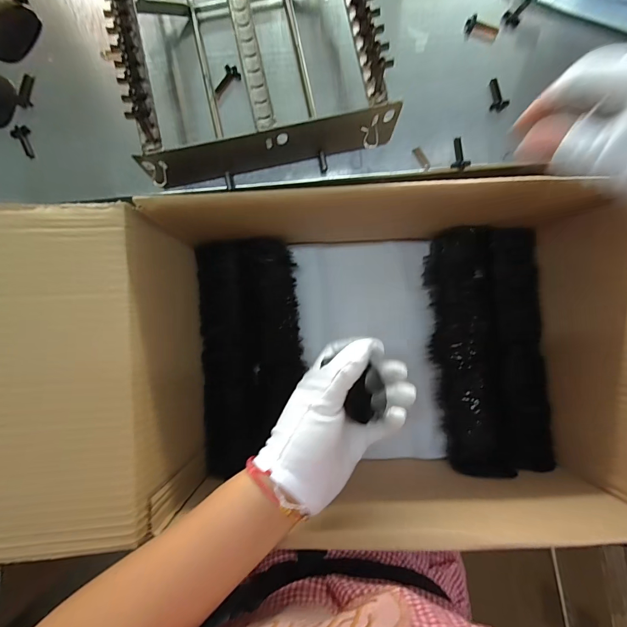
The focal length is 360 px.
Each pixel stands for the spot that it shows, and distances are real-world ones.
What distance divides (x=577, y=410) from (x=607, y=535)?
0.121m

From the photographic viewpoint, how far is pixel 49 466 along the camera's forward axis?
0.328m

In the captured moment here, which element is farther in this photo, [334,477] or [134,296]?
[134,296]

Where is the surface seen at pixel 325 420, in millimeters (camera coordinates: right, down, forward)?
(8, 72, 240)

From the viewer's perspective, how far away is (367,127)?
293 millimetres

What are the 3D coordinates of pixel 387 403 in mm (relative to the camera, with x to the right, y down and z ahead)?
(59, 72, 287)

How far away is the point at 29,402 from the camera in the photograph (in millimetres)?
317

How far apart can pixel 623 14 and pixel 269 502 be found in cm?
50.7

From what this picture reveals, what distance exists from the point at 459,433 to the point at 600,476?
0.128 metres

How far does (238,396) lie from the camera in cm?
41.2

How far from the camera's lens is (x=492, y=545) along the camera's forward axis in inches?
11.51

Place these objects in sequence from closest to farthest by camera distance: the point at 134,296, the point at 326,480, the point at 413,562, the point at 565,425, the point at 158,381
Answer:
1. the point at 326,480
2. the point at 134,296
3. the point at 158,381
4. the point at 413,562
5. the point at 565,425

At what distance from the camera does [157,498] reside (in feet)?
0.974

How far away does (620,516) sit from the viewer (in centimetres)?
29.5

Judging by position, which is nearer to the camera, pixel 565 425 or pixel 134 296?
pixel 134 296

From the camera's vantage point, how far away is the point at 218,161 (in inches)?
12.16

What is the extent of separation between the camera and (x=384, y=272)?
45.5 cm

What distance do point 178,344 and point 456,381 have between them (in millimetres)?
312

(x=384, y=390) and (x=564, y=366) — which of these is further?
(x=564, y=366)

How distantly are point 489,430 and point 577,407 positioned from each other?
8.8cm

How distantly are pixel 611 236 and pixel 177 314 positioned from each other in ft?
1.325

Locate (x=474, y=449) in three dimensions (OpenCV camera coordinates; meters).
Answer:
(0.179, 0.152, 0.400)

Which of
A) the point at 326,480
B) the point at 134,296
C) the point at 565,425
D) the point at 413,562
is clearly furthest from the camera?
the point at 565,425
